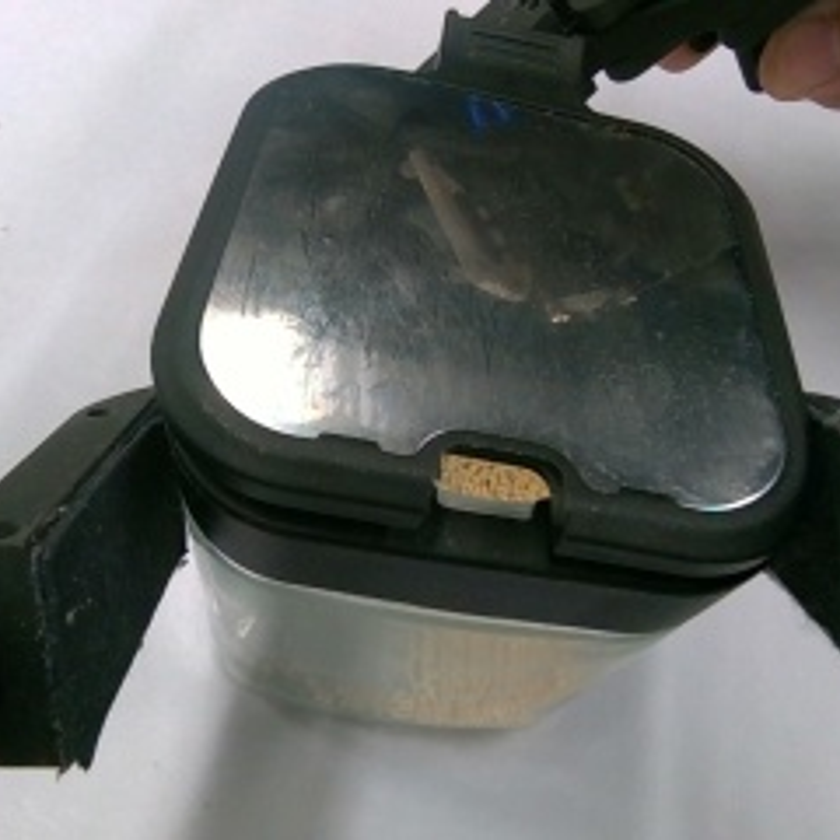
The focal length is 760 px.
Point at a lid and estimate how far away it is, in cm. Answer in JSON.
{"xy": [474, 281], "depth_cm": 8.6}
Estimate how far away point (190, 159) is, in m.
0.224
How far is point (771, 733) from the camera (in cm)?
16.0
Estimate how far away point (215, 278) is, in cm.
8.1
